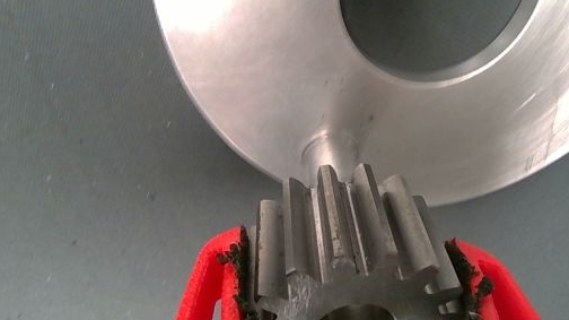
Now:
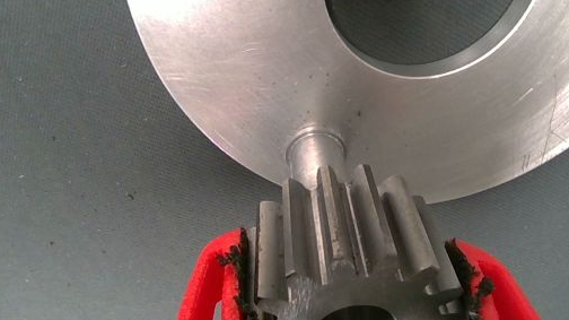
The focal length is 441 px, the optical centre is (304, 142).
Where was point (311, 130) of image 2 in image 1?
[325, 133]
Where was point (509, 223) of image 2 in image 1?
[513, 224]
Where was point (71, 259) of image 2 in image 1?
[92, 258]
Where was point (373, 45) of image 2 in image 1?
[384, 54]
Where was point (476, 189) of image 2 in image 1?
[482, 190]
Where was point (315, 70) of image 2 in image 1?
[331, 77]
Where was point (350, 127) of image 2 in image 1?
[363, 131]
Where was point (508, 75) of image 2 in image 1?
[511, 82]
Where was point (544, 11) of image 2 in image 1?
[545, 23]
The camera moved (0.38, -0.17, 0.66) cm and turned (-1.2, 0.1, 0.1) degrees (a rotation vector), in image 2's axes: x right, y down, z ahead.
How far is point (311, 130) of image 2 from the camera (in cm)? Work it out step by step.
In image 1: (325, 133)
Lens distortion: small
With the camera's turn undone = (325, 133) rotated by (1.2, -0.1, -0.1) degrees = (324, 124)
Parallax in x = 324 - 311 = 13 px
Pixels from centre = 324 - 304 = 20 px
Depth = (focal length * move right - pixels from centre * move ahead) / parallax = (441 * 0.38 - 20 * 0.66) / 13 = (167.58 - 13.2) / 13 = 154.38 / 13 = 11.9 cm
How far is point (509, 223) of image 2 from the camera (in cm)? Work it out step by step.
In image 1: (513, 224)
Lens distortion: small
With the camera's turn undone = (513, 224) rotated by (1.2, -0.1, -0.1) degrees = (511, 214)
Parallax in y = 214 - 223 = -9 px, too small to triangulate
Depth ~ 14.7 cm
